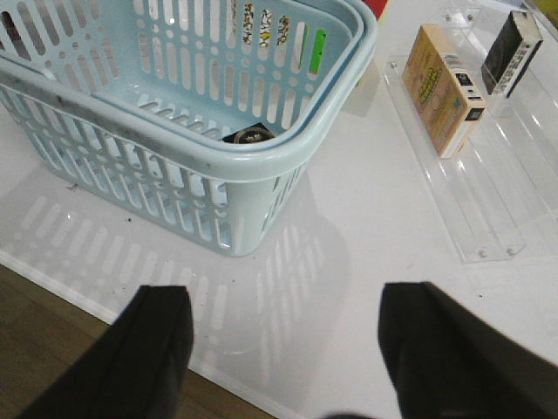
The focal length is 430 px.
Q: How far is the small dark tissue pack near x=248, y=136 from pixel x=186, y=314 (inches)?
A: 15 inches
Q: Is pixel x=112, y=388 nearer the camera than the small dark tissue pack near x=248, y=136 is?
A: yep
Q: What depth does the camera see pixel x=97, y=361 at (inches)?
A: 3 inches
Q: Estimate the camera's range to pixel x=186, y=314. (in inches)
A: 4 inches
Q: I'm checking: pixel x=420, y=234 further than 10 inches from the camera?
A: yep
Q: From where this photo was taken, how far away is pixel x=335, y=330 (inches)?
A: 15 inches
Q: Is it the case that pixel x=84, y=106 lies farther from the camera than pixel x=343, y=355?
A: nope
